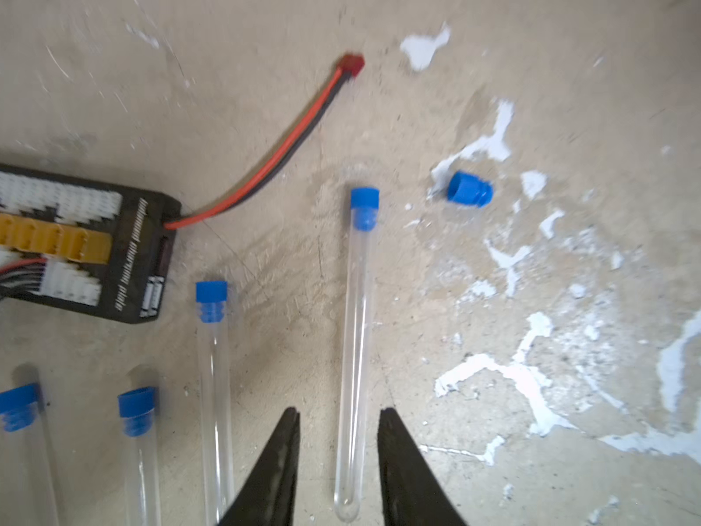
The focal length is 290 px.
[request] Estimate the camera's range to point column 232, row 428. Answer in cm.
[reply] About 16.2cm
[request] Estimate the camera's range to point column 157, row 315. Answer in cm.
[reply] About 16.4cm
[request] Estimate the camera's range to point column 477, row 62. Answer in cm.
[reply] About 17.5cm
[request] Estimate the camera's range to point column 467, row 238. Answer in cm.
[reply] About 16.8cm
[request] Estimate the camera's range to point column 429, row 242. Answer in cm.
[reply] About 16.8cm
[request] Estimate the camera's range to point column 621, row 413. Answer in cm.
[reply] About 16.2cm
